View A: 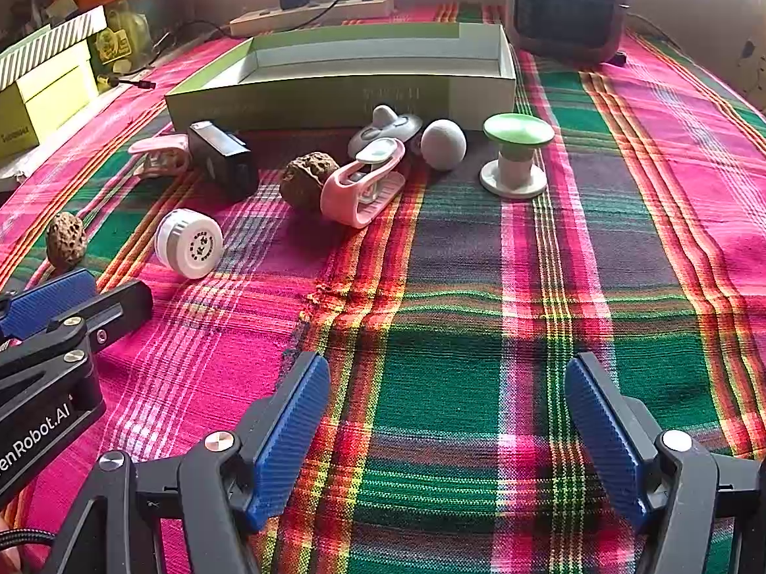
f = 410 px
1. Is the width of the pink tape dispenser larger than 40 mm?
No.
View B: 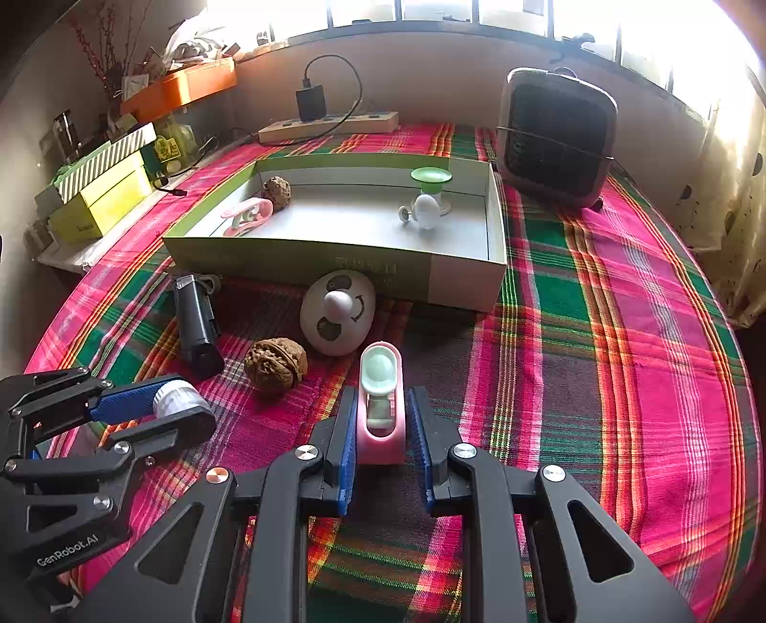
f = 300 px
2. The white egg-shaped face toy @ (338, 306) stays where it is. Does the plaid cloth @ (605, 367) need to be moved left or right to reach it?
Left.
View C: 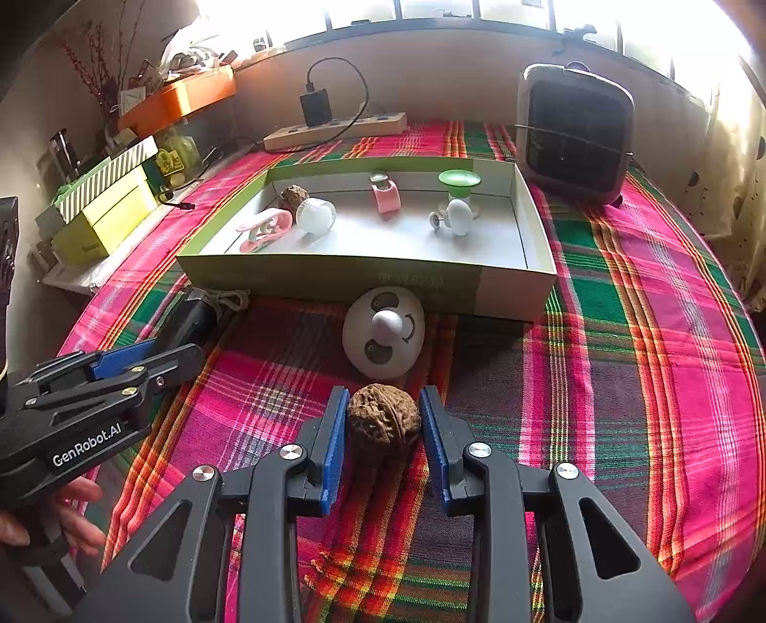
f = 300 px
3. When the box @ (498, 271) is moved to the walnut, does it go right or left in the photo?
Left.
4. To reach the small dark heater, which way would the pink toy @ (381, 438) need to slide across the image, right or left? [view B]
Right.
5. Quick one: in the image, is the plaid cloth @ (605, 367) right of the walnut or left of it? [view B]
Right.
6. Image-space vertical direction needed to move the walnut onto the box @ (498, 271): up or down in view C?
Up.
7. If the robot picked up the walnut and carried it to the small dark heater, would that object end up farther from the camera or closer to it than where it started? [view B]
Farther.
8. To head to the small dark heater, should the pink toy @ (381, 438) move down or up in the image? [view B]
Up.
